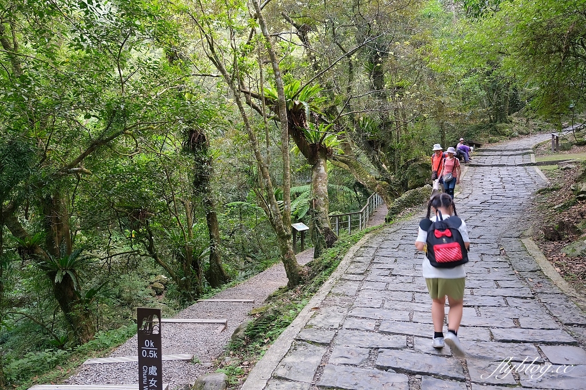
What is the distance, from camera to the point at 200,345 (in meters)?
6.11

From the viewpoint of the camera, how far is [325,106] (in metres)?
11.7

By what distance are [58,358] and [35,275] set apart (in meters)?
2.59

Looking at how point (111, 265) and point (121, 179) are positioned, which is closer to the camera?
point (121, 179)

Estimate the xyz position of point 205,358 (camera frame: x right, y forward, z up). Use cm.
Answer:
(-122, 538, -227)

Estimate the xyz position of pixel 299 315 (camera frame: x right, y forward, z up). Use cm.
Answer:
(8, 488, -151)

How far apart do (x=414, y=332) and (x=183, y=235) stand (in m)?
8.09

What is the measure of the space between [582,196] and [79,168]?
1033 cm

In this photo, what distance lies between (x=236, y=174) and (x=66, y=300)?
567cm

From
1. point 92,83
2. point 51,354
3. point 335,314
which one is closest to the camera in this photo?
point 335,314

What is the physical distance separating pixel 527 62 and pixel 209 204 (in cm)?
855

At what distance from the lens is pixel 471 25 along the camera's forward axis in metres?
10.4

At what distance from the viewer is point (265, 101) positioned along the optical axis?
9.12 m

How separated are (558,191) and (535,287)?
6785 mm

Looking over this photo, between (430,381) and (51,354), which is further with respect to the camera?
(51,354)

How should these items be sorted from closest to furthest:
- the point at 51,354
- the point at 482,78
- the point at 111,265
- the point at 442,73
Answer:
1. the point at 51,354
2. the point at 111,265
3. the point at 442,73
4. the point at 482,78

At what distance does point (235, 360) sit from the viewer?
431cm

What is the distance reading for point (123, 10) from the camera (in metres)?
6.42

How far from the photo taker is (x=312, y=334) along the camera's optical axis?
430 cm

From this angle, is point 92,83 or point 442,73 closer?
point 92,83

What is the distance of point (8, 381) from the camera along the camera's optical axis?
7062 mm

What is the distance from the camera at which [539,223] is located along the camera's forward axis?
838 centimetres

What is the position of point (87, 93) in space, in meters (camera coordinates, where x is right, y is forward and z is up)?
(-3.30, 6.24, 1.63)
